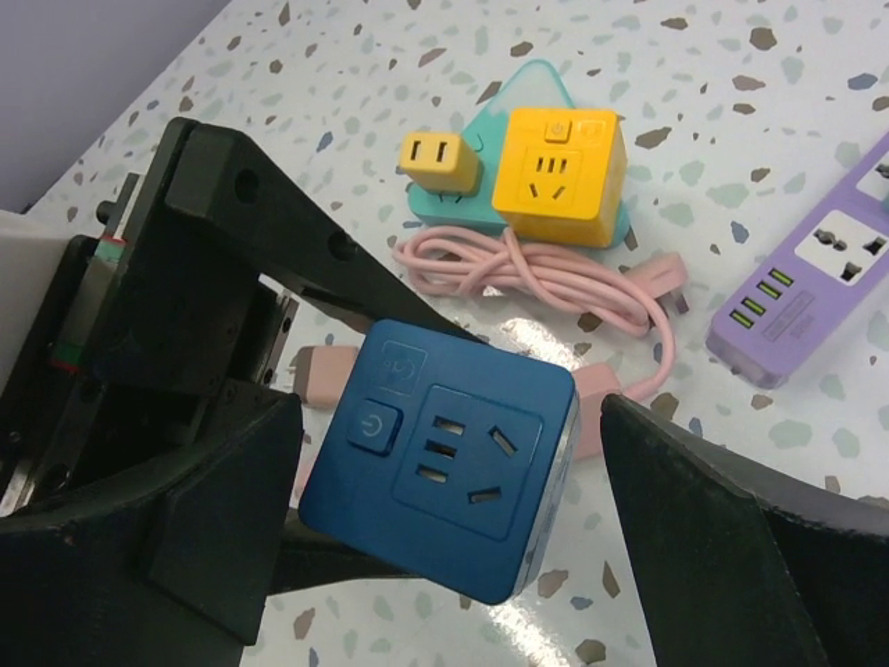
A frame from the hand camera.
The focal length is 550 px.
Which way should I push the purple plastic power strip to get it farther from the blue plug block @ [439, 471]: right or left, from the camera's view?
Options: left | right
right
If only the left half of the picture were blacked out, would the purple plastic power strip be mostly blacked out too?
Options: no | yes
no
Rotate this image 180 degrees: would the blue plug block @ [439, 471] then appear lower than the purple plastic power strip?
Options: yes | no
no
